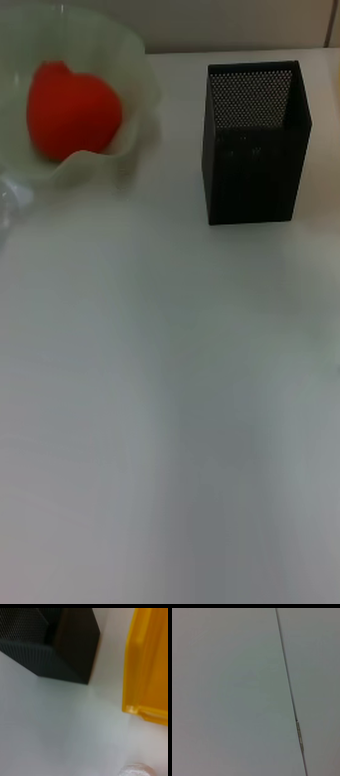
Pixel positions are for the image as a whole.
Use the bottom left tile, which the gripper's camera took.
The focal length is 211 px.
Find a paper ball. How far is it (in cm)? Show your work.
Position in the image: (136, 770)
Opposite edges: (121, 769), (153, 769)
Apparent size = 153 - 121 = 32 px
True size ≈ 3.3 cm
Distance = focal length · true size / apparent size = 211 · 3.3 / 32 = 21.8 cm
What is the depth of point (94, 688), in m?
0.258
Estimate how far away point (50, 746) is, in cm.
25.5
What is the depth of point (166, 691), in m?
0.237
